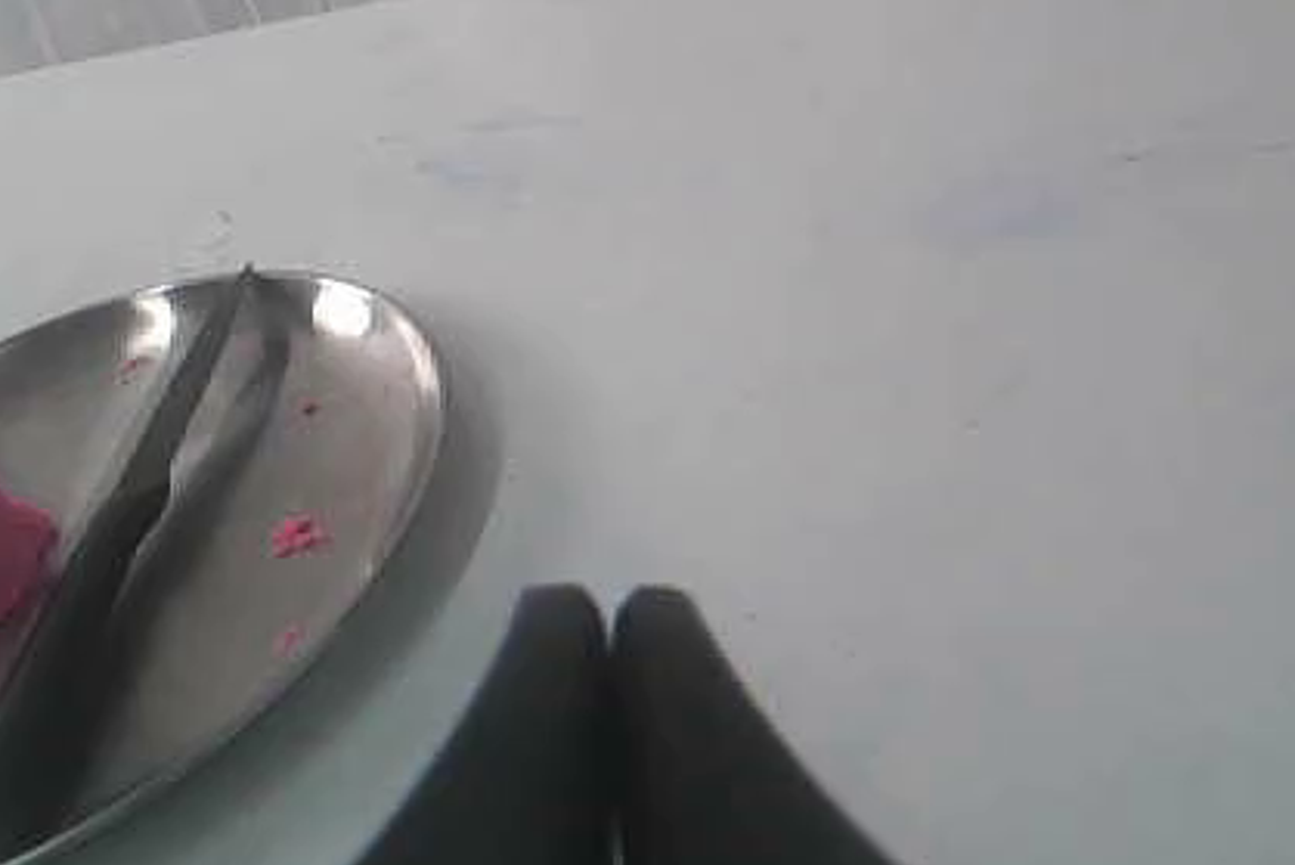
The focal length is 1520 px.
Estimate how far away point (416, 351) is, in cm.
50.9
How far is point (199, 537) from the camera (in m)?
0.473
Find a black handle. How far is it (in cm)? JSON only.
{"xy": [20, 764], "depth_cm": 40.3}
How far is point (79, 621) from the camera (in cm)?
44.4
